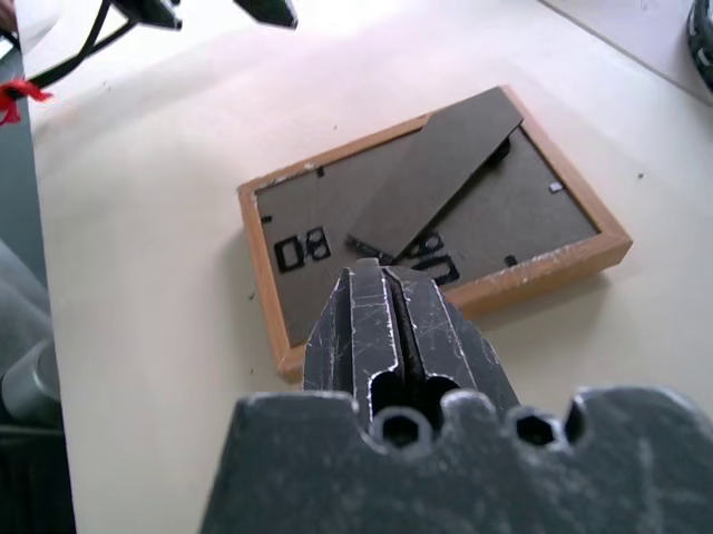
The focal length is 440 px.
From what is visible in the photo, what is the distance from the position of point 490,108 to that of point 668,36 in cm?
15.0

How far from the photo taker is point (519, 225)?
0.19m

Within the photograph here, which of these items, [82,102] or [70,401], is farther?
[82,102]

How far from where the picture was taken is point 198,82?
34.7cm

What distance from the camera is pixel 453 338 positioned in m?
0.07

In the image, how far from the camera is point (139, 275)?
0.26 m

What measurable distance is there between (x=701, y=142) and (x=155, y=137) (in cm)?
34.2

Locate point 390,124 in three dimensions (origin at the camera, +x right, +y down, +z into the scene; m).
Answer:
(0.025, -0.091, 0.281)

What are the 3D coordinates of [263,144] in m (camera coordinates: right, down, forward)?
(-0.059, -0.083, 0.296)

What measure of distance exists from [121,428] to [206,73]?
275 millimetres

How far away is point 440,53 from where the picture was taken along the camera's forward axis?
311mm

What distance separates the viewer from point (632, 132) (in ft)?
0.79

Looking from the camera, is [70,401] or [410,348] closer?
[410,348]

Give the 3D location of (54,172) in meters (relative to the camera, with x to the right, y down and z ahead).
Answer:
(-0.220, -0.070, 0.322)

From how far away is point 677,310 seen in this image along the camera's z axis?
7.07 inches

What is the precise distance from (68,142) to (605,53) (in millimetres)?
390

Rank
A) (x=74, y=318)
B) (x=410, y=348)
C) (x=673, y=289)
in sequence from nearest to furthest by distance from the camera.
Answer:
(x=410, y=348), (x=673, y=289), (x=74, y=318)

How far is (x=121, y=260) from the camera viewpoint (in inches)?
10.36

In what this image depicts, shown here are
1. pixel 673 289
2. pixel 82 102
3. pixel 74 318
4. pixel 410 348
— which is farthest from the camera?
pixel 82 102

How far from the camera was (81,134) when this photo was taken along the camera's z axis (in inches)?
13.35

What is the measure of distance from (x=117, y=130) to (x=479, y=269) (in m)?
0.30

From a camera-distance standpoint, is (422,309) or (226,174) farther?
(226,174)

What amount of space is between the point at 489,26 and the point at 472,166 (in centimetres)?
17.1
